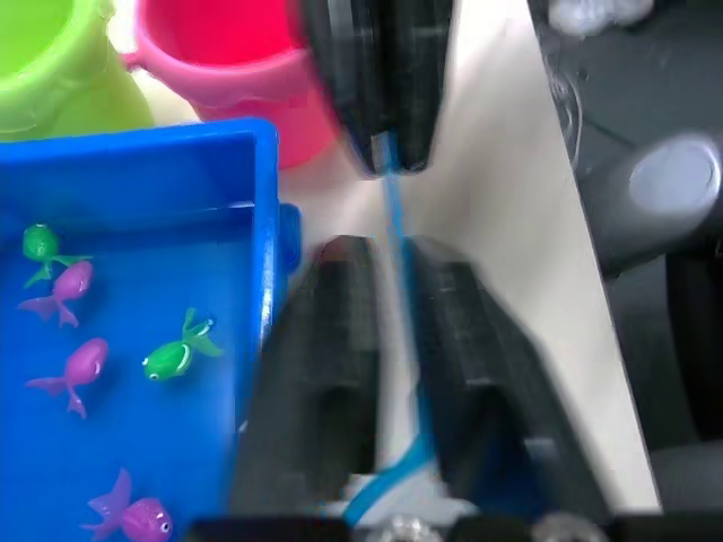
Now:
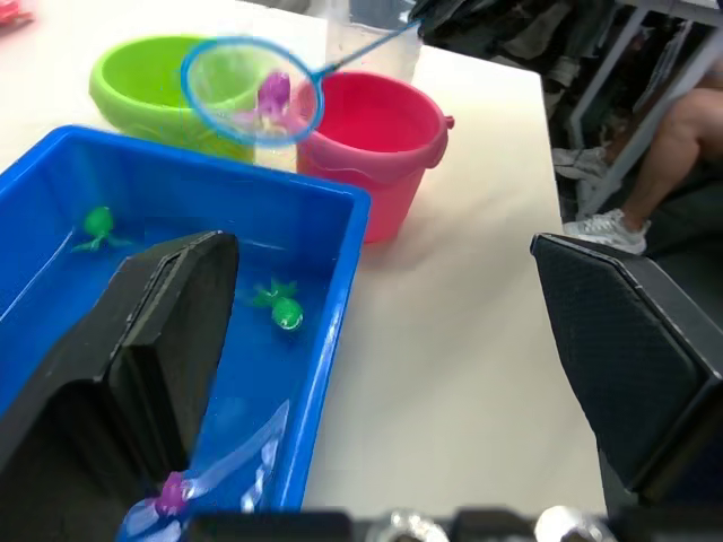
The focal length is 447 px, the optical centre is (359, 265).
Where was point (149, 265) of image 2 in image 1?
on the gripper
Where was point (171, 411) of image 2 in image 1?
on the gripper
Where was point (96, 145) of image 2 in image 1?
out of view
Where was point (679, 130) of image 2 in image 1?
out of view
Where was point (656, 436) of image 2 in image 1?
on the gripper
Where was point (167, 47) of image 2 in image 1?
out of view
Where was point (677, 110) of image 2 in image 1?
out of view
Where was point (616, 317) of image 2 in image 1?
on the gripper
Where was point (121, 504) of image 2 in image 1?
on the gripper
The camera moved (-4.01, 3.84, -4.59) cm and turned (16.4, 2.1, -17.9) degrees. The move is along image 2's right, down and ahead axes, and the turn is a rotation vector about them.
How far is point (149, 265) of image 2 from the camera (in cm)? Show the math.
In image 1: it moves with the camera, so can't triangulate
Depth by eye ≈ 6.9 cm
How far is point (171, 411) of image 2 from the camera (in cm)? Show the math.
In image 1: it moves with the camera, so can't triangulate
Depth by eye ≈ 6.4 cm
